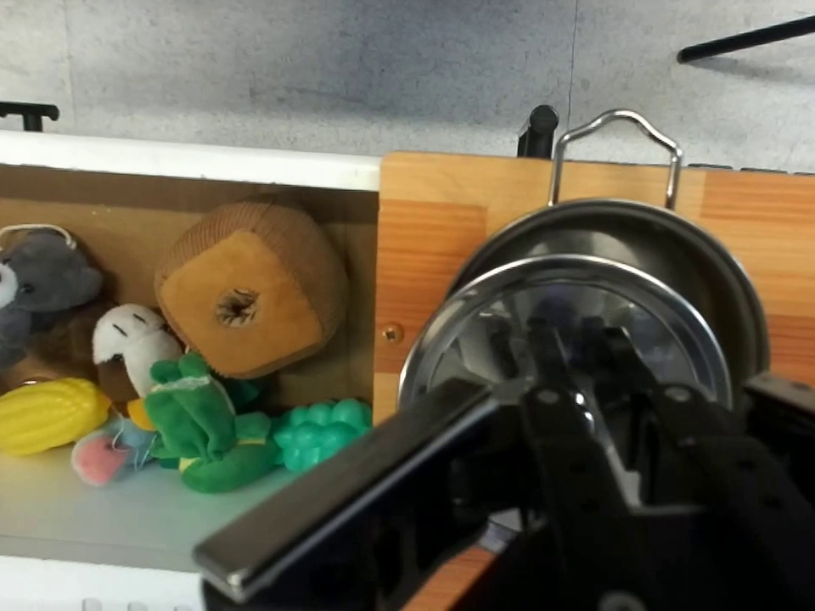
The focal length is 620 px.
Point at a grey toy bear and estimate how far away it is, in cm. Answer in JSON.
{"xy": [38, 281], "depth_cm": 28.1}
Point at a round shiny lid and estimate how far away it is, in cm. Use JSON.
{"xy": [566, 294], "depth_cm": 18.9}
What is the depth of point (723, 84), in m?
0.77
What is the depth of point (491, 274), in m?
0.19
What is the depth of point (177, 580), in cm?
24.3
